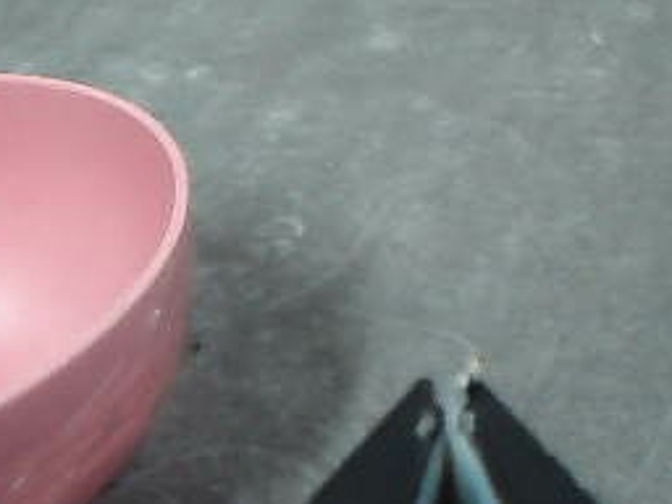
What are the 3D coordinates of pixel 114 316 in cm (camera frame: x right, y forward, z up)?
(-4.1, 22.8, -1.2)

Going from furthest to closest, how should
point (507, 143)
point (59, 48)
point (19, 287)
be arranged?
1. point (59, 48)
2. point (507, 143)
3. point (19, 287)

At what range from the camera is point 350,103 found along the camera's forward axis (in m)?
0.431

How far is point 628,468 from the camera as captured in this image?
0.274 metres

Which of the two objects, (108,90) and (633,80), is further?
(108,90)

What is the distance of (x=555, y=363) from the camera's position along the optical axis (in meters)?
0.305

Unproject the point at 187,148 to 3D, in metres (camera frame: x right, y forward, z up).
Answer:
(-0.052, 0.421, 0.037)

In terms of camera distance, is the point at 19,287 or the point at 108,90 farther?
the point at 108,90

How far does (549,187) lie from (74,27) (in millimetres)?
245

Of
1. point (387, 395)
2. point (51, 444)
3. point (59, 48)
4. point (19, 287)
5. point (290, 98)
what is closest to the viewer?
point (51, 444)

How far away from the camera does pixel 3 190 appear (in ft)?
1.078

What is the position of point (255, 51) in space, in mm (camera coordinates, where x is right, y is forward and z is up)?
(-32, 476, 81)

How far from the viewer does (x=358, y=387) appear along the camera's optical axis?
31.1cm

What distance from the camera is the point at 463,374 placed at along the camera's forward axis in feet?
1.009

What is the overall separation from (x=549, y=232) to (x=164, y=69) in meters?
0.194

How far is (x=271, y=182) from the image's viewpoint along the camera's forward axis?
0.396m

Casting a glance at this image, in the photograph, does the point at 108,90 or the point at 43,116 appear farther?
the point at 108,90

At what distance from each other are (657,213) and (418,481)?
0.262 metres

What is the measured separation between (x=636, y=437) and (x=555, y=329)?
1.73 inches

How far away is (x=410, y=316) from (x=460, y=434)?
216mm

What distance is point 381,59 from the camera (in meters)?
0.454

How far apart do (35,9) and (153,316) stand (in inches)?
13.16

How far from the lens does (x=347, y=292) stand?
1.126 feet
